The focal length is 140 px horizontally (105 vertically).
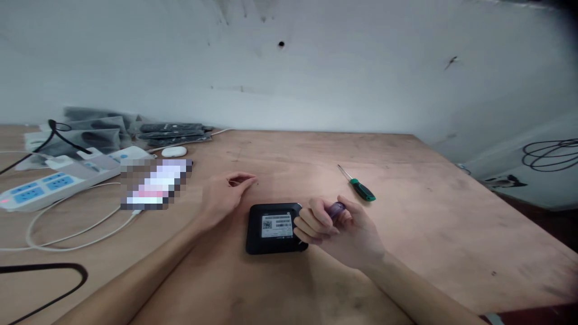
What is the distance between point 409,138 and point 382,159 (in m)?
0.267

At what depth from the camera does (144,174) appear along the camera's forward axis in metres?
0.338

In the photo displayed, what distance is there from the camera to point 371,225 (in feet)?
0.622

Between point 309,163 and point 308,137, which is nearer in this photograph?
point 309,163

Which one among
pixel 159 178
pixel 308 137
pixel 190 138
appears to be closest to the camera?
pixel 159 178

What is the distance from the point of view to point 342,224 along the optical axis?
0.214 metres

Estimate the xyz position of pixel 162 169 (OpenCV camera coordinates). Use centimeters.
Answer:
(-31.3, 2.1, 35.3)

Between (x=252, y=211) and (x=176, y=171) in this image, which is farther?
(x=176, y=171)

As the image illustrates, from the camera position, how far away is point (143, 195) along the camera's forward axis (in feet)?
1.096

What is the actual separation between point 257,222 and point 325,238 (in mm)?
133

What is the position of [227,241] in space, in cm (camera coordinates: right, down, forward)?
(-11.4, 19.2, 26.6)

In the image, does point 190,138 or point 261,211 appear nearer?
point 261,211

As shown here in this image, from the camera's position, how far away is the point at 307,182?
0.375m

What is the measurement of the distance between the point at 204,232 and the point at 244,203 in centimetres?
10.9

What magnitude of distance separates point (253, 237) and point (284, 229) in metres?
0.057

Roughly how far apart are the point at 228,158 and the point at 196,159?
89 millimetres

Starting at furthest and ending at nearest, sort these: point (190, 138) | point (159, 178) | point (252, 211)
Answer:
point (190, 138)
point (159, 178)
point (252, 211)

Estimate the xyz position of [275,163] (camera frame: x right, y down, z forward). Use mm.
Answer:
(-37, 0, 413)

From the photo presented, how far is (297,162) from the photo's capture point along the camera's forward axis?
0.422 metres

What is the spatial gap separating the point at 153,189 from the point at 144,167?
0.074m

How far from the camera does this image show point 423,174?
1.455 ft

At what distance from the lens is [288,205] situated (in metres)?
0.310

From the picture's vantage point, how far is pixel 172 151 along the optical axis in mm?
407
